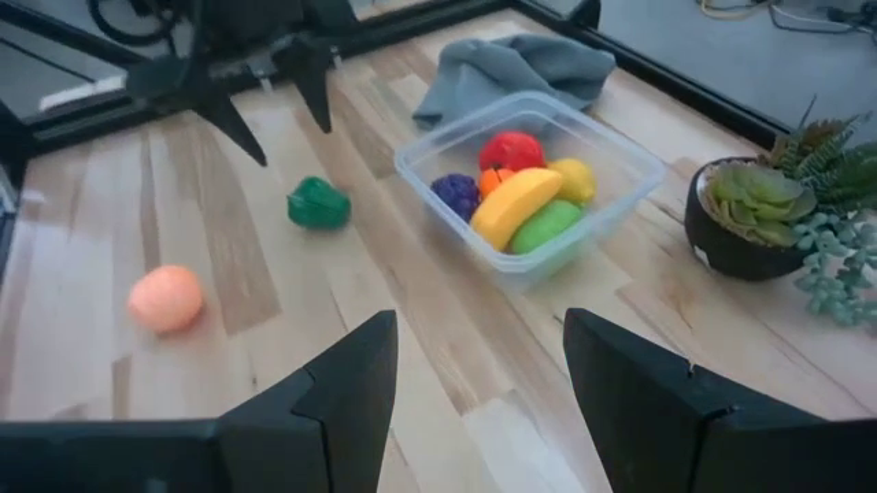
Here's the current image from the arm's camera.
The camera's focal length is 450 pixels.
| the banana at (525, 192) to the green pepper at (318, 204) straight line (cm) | 19 |
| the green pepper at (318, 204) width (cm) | 5 |
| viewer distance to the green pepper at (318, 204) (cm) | 40 |
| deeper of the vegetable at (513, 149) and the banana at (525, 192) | vegetable |
